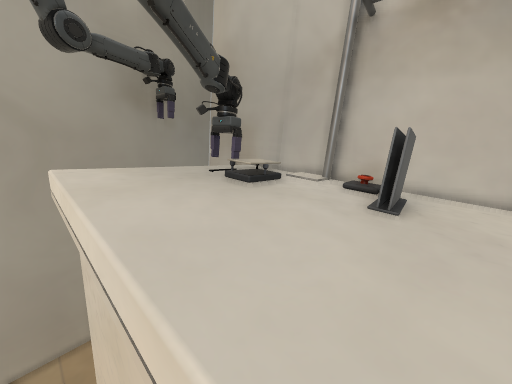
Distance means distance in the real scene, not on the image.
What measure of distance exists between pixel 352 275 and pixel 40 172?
109.7 centimetres

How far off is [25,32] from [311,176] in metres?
1.079

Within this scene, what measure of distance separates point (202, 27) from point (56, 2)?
2.411 ft

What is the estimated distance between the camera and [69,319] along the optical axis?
93.7cm

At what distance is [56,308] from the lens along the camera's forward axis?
0.891 meters

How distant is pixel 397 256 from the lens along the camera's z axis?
203 millimetres

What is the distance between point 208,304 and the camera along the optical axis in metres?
0.123

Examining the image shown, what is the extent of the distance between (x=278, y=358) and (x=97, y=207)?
28.1 centimetres

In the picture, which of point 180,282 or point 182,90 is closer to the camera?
point 180,282

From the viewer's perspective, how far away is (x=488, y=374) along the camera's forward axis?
9.6 cm

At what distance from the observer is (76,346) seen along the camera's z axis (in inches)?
38.70

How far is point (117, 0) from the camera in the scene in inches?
32.45

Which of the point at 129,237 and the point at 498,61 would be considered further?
the point at 498,61

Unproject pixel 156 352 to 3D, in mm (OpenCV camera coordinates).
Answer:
(-56, 90, 111)

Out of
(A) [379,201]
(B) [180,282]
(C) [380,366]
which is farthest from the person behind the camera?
(A) [379,201]

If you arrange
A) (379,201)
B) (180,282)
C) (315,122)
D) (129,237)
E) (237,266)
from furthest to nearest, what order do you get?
(315,122), (379,201), (129,237), (237,266), (180,282)

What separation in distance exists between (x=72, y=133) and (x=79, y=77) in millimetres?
222

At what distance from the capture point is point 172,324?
108 millimetres

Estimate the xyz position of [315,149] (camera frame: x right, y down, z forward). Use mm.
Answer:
(222, -158, 743)

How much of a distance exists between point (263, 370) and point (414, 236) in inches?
10.43

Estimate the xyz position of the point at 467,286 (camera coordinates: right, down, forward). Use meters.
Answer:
(0.174, 0.078, 0.164)

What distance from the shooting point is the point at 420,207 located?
41.7cm

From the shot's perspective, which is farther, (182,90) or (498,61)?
(182,90)
